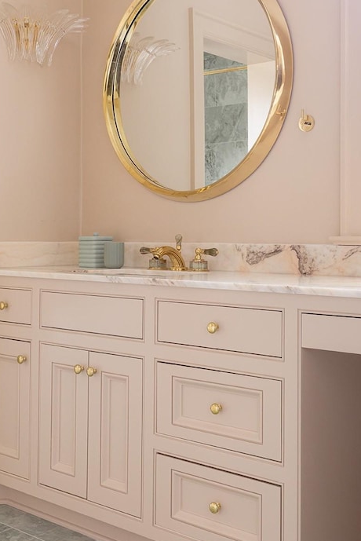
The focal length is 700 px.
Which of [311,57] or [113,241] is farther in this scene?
[113,241]

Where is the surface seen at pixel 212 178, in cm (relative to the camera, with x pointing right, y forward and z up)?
(12, 255, 34)

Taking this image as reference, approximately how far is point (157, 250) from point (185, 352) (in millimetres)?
595

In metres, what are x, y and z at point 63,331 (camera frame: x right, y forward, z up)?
(-0.39, 2.34, -0.20)

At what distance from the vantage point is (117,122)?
2.89 meters

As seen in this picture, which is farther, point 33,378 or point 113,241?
point 113,241

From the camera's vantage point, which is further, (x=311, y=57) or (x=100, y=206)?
(x=100, y=206)

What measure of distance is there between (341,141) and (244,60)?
50 cm

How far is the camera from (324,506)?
182cm

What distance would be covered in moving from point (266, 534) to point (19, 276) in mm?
1226

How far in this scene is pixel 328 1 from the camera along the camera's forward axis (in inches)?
88.0

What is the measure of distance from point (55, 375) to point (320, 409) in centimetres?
96

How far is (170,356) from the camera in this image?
2014 millimetres

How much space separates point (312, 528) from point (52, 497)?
0.96 m

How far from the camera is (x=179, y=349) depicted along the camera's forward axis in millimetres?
1991

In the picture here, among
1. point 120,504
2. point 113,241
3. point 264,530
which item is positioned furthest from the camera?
point 113,241

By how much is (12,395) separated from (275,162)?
4.08 feet

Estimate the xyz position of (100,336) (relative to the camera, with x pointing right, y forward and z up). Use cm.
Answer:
(-25, 222, -21)

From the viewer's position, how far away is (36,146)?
289 centimetres

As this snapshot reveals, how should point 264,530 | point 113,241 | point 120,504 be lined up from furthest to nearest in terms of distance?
point 113,241 > point 120,504 > point 264,530

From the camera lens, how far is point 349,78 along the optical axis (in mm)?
2178

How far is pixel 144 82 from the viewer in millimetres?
2784

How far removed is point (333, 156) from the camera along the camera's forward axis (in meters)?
2.24
